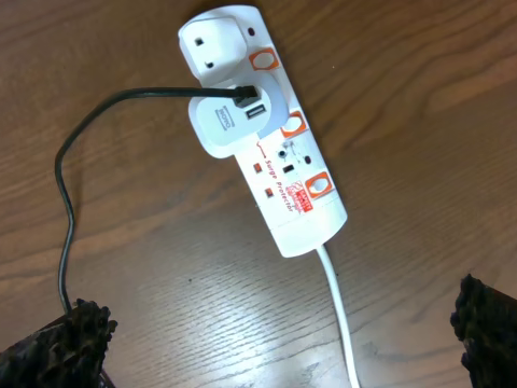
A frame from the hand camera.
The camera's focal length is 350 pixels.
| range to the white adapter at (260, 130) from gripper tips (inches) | 7 |
